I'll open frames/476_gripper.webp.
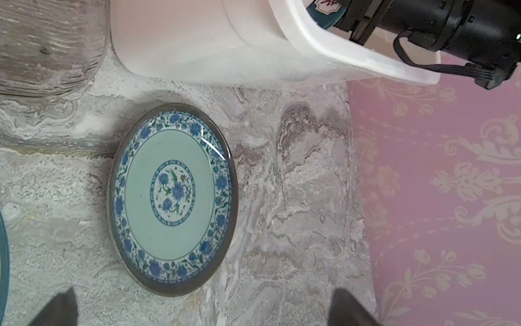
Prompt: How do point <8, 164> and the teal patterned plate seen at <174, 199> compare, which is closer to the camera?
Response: Point <8, 164>

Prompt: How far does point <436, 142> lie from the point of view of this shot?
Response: Approximately 68.3 centimeters

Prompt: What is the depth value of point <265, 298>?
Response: Approximately 45.4 centimeters

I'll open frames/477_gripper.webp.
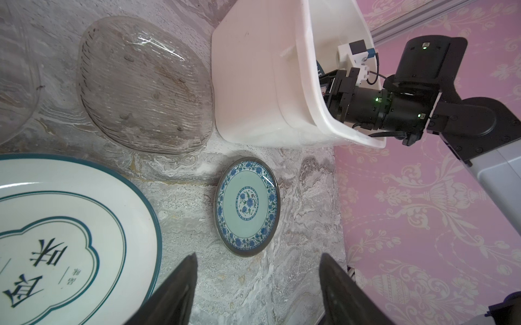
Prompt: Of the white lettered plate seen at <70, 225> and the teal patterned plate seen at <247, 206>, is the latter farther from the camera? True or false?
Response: True

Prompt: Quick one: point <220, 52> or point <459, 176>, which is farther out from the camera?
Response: Point <459, 176>

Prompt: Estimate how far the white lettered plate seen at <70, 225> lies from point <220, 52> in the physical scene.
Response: Approximately 26.2 centimeters

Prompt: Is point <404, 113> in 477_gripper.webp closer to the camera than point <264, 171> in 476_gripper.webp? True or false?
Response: True

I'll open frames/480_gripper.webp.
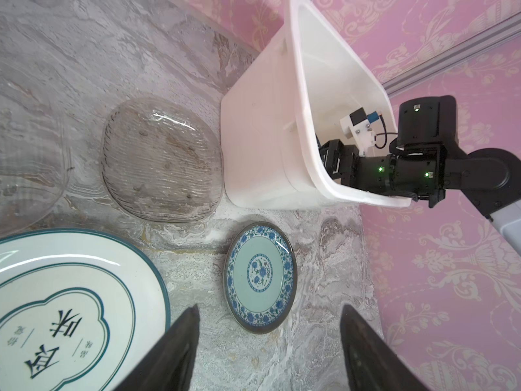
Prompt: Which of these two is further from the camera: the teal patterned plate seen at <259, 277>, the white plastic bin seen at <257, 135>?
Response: The teal patterned plate

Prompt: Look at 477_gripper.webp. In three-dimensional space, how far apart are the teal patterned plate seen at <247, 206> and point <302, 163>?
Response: Approximately 21.7 centimeters

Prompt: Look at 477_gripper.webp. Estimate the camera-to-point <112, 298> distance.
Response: Approximately 17.7 centimeters

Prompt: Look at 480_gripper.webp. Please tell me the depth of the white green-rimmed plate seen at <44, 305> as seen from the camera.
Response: Approximately 19.5 centimeters

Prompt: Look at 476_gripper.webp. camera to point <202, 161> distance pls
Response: Approximately 37.0 centimeters

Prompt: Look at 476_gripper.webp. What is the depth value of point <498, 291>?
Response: Approximately 67.0 centimeters

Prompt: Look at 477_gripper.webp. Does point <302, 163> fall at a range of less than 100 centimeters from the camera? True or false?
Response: True

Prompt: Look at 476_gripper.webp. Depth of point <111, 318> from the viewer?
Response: Approximately 29.1 centimeters

